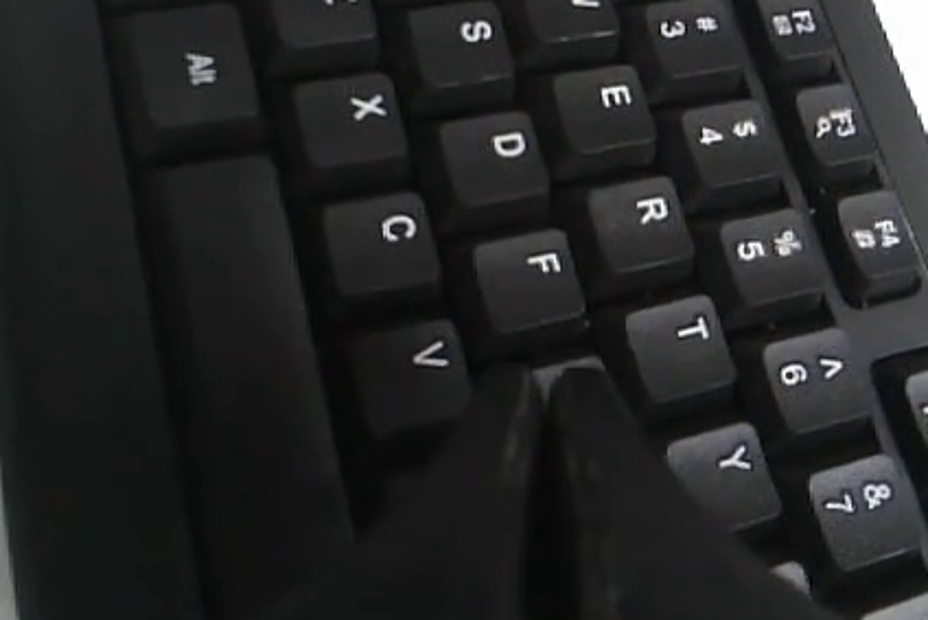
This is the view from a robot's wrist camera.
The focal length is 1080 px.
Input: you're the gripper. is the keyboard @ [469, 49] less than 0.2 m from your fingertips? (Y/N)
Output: Y
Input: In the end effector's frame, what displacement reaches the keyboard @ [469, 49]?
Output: left by 0.010 m, up by 0.038 m, forward by 0.060 m
